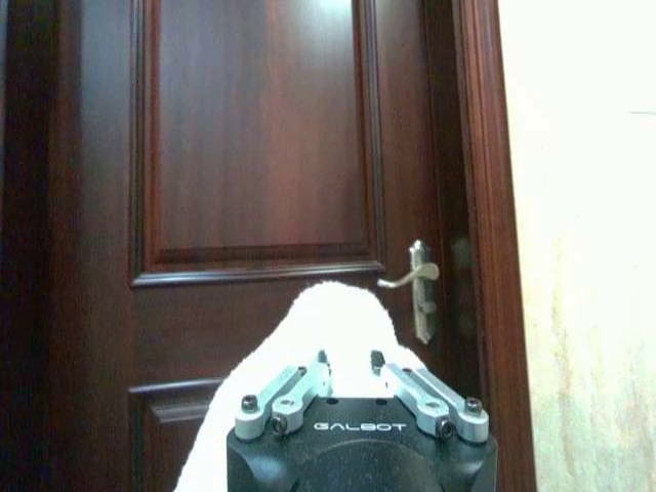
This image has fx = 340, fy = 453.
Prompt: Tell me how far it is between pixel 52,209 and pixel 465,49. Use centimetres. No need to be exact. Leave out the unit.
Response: 71

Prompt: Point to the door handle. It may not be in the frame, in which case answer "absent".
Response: 415,288

